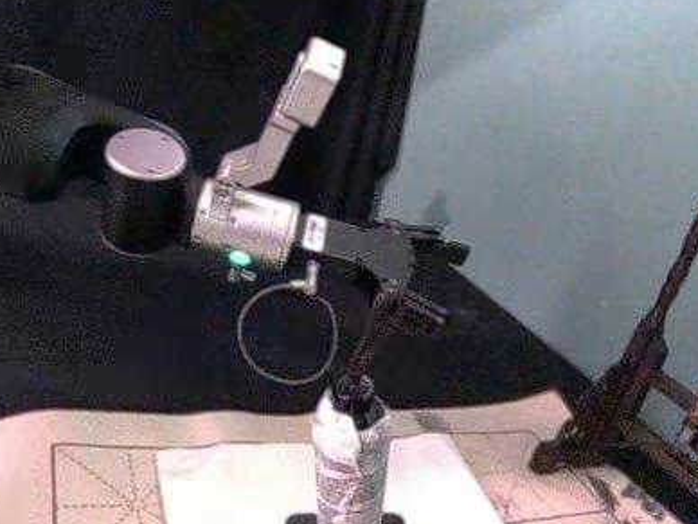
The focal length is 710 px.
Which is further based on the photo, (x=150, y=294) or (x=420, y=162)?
(x=420, y=162)

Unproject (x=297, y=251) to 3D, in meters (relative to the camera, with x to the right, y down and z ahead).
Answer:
(-0.040, -0.008, 0.550)

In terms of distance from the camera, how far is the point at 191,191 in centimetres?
52.8

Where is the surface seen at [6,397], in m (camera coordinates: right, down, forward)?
(-0.255, 0.100, 0.508)

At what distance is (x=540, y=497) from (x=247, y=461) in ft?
0.737

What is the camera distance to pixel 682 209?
678 millimetres

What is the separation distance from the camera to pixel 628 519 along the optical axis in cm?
53.4

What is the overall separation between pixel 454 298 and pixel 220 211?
1.435 ft

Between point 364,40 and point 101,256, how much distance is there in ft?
1.796

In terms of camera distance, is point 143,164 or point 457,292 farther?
point 457,292

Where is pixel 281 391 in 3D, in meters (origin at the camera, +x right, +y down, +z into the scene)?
(-0.057, 0.110, 0.594)

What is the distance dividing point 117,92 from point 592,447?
760 mm

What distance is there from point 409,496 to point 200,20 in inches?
29.56

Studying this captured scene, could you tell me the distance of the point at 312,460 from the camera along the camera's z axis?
51.1 cm

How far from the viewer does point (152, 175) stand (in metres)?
0.503

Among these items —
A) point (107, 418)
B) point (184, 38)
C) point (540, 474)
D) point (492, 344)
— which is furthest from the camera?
point (184, 38)

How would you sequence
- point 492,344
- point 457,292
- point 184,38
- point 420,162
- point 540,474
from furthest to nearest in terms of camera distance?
point 420,162 → point 184,38 → point 457,292 → point 492,344 → point 540,474

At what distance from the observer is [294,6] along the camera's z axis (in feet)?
3.467

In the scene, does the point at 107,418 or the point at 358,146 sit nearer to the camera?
the point at 107,418

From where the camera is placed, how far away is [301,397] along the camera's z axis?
1.940 ft

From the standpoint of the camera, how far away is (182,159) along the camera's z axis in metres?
0.528

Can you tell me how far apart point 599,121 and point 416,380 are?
1.141ft

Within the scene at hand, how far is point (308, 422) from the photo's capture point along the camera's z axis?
557 mm
